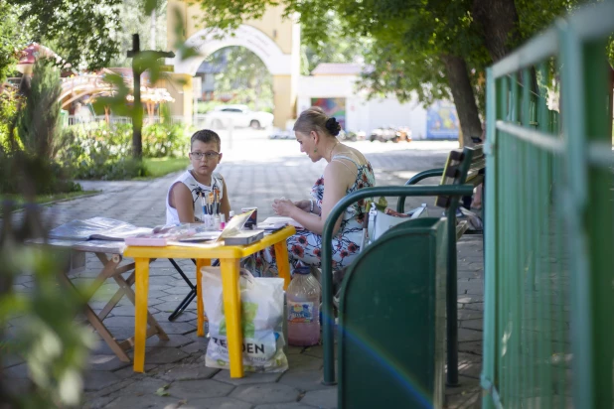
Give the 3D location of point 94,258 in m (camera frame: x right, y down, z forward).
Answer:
(-1.97, 0.50, 7.57)

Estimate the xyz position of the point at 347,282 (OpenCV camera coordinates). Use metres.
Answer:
(0.17, 0.32, 3.38)

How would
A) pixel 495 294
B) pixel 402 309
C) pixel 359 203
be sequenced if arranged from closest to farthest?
1. pixel 495 294
2. pixel 402 309
3. pixel 359 203

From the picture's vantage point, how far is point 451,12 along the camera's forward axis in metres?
11.6

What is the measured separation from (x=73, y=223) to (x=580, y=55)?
11.8 feet

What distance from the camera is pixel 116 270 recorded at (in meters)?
4.18

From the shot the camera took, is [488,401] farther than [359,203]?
No

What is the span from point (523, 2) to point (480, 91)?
4.40 m

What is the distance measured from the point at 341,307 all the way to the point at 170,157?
76.6 ft

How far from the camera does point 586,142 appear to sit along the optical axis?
120cm

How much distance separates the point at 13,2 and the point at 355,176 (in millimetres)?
3420

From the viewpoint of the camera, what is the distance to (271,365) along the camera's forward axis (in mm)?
4199

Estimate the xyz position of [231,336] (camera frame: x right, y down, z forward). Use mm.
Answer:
(-377, 661, 4086)

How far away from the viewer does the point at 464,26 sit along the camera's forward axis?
11.6 meters

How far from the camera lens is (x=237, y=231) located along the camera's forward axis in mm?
4316

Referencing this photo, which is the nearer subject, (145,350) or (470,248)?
(145,350)

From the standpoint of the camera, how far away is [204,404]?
3.76 meters

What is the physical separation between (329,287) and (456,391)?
0.80 meters

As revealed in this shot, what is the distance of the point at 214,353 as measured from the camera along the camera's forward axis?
167 inches

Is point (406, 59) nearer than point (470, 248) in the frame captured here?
No

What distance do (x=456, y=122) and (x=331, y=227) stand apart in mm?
43793

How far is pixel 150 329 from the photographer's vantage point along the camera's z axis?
4.76 meters

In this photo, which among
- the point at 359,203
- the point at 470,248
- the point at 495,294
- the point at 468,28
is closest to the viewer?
the point at 495,294
